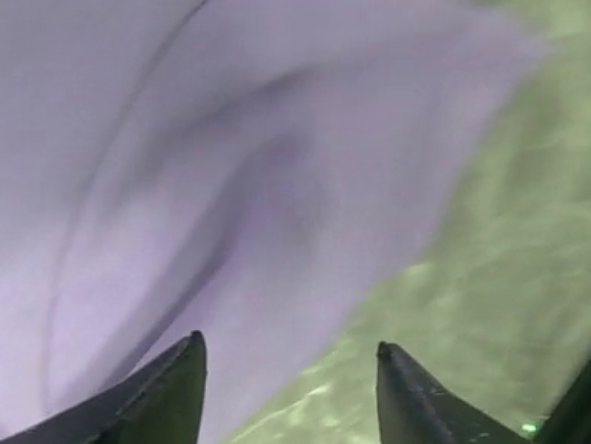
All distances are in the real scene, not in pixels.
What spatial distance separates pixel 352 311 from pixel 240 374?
50 millimetres

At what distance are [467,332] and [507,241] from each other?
0.043 metres

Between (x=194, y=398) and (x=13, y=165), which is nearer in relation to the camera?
(x=194, y=398)

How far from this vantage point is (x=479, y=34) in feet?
0.630

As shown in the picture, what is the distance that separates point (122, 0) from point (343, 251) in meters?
0.106

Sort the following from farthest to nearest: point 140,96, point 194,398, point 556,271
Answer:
point 556,271 → point 140,96 → point 194,398

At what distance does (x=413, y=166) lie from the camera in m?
0.207

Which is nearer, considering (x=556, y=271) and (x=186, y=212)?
(x=186, y=212)

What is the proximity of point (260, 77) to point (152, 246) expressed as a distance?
2.57 inches

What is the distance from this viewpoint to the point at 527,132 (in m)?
0.211

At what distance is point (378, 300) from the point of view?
0.752 ft

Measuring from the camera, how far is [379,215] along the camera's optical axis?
8.38 inches

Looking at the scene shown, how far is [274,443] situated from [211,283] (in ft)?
0.281

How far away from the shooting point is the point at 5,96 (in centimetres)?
17.4

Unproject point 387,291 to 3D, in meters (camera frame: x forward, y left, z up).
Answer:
(0.228, -0.035, -0.027)

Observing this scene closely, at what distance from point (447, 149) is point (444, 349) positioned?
0.288ft

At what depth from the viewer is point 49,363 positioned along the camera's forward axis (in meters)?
0.213

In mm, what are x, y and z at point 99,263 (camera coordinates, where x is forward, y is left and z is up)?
(200, 65, -14)

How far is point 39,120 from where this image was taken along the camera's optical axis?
0.178 m

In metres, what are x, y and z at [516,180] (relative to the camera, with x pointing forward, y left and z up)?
(0.218, -0.080, 0.015)

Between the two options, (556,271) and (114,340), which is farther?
(556,271)

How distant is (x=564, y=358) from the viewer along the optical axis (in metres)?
0.264

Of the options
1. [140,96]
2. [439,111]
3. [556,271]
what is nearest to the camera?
[140,96]
